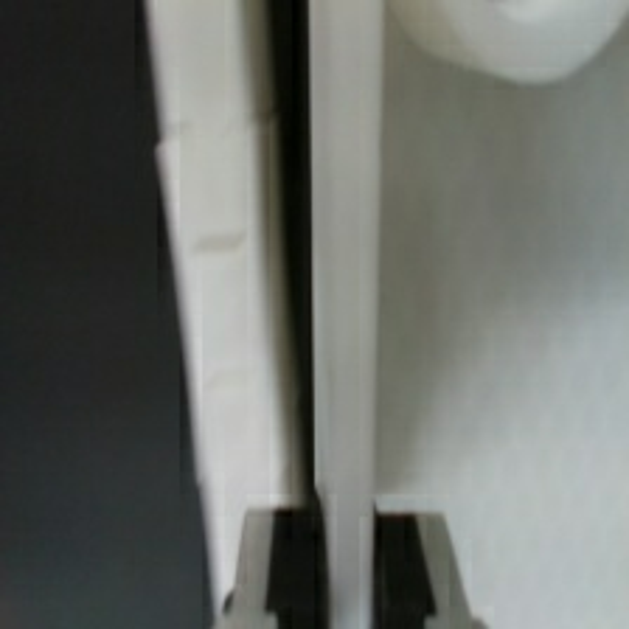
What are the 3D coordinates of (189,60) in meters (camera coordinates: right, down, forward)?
(-0.029, -0.032, 0.101)

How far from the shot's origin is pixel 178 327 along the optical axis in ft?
0.461

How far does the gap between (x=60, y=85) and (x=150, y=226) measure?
0.112ft

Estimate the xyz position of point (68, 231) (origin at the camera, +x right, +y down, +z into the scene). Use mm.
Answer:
(-78, -14, 139)

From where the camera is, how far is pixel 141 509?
0.153 m

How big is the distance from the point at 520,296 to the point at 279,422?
7.7 centimetres

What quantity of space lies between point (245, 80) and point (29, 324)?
95 millimetres

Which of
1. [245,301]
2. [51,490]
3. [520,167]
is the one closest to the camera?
[245,301]

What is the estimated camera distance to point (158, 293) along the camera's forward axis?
5.49 inches

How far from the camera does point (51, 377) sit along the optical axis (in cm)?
14.7

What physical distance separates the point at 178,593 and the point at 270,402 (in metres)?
0.071

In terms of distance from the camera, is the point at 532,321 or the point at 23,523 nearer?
the point at 532,321

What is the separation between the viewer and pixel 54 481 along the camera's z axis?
6.08 inches

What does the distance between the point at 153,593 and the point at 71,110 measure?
0.310 ft

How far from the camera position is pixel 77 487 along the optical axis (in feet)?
0.504

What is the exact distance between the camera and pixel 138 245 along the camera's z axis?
13.7 cm

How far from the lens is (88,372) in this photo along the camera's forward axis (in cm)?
14.6

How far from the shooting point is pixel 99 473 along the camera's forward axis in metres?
0.152

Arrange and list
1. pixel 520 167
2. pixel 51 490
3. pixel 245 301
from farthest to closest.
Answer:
pixel 51 490
pixel 520 167
pixel 245 301

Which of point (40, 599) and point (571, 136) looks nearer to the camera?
point (571, 136)

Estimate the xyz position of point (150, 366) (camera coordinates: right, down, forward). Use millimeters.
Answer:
(-54, 10, 144)

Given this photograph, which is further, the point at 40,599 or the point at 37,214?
the point at 40,599
